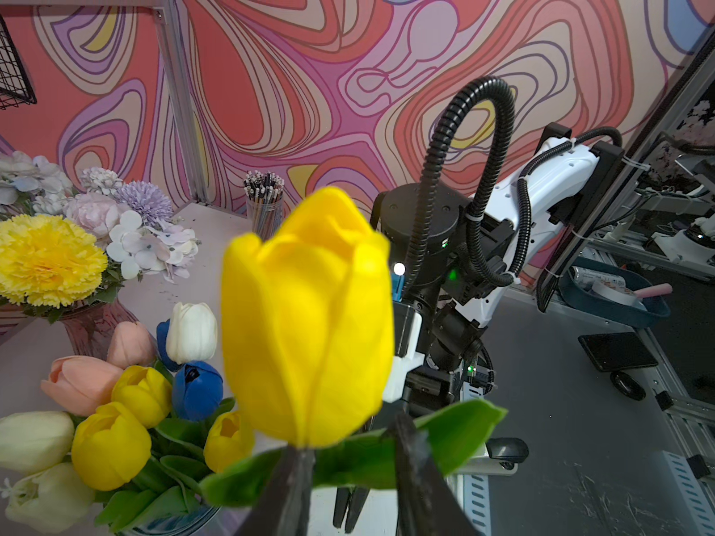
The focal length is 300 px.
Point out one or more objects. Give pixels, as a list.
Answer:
- yellow tulip [309,324]

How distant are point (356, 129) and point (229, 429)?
64.2 cm

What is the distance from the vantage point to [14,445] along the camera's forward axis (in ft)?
0.555

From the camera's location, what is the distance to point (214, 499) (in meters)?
0.088

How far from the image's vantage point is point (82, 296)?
0.251m

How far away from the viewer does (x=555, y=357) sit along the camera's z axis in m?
0.674

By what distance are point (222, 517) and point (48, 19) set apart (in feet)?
2.451

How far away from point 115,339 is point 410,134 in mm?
628

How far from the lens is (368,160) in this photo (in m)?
0.731

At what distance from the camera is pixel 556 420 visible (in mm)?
566

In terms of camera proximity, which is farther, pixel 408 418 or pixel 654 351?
pixel 654 351

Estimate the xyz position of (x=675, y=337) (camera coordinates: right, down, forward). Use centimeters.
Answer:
(81.6, 16.6, 78.1)

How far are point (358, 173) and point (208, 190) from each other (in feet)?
1.616

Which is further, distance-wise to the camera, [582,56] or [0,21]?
[582,56]

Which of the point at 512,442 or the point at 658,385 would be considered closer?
the point at 512,442

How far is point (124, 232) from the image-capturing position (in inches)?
12.11

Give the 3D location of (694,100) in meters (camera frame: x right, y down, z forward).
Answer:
(0.570, -0.267, 0.509)

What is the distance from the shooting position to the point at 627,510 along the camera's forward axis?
1.567 feet
